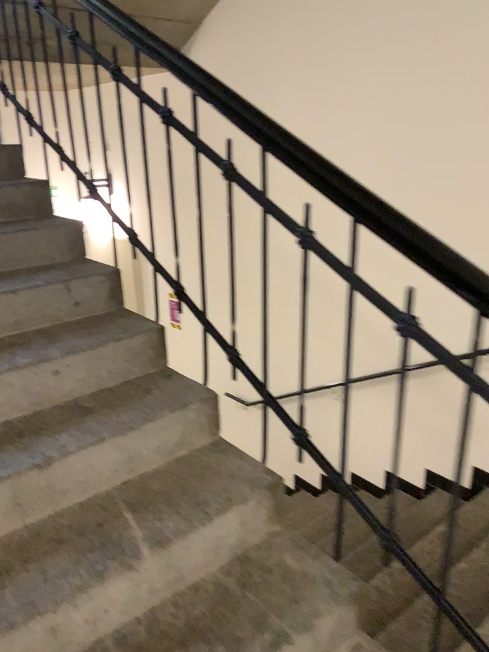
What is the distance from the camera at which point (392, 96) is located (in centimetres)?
312

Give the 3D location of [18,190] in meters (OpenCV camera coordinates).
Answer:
(-0.99, -0.59, 2.40)

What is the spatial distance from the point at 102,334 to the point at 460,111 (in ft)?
7.16

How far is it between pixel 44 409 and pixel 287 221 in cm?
93

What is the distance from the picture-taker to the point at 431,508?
131 inches

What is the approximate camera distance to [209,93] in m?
1.51

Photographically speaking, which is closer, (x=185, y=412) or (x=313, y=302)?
(x=185, y=412)

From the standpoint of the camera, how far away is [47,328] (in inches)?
76.0

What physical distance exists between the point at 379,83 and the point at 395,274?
3.70 feet

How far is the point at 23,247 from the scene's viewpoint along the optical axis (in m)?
2.15

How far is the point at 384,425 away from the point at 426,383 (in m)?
0.51

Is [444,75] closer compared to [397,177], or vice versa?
[444,75]

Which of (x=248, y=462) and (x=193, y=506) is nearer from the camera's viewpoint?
(x=193, y=506)

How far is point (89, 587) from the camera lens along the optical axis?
1254 mm

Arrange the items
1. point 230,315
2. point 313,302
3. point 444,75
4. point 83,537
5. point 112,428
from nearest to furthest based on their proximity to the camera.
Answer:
point 83,537
point 112,428
point 230,315
point 444,75
point 313,302

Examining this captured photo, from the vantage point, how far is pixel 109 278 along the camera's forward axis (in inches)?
83.4

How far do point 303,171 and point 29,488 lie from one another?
104 cm

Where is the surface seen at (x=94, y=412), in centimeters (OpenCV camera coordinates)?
(-44, 26, 164)

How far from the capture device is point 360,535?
3052 mm

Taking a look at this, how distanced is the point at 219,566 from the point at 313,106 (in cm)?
302

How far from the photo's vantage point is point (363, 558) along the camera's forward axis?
2.79 metres

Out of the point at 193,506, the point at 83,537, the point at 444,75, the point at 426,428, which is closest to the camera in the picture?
the point at 83,537

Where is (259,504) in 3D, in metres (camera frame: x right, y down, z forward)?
(0.04, 0.49, 1.54)
